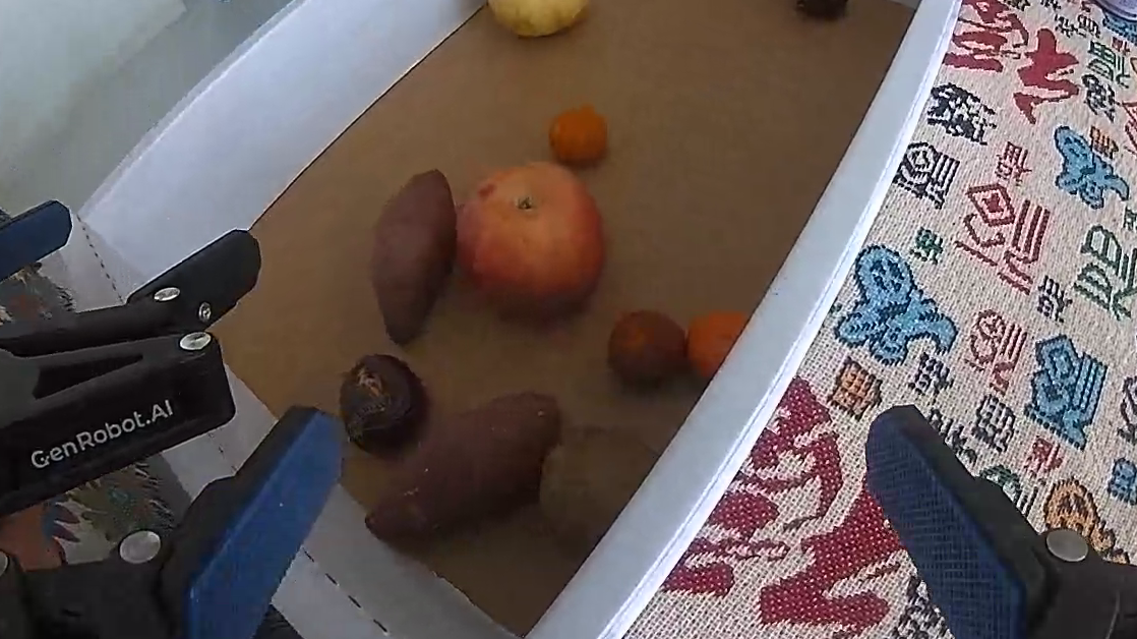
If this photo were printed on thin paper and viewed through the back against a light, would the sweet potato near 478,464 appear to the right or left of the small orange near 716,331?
Right
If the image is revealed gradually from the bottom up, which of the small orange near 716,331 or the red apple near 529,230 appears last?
The red apple
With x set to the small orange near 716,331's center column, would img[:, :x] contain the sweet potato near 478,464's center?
Yes
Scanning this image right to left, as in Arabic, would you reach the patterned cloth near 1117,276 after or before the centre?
Before
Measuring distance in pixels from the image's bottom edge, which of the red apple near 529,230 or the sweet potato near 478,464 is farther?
The red apple
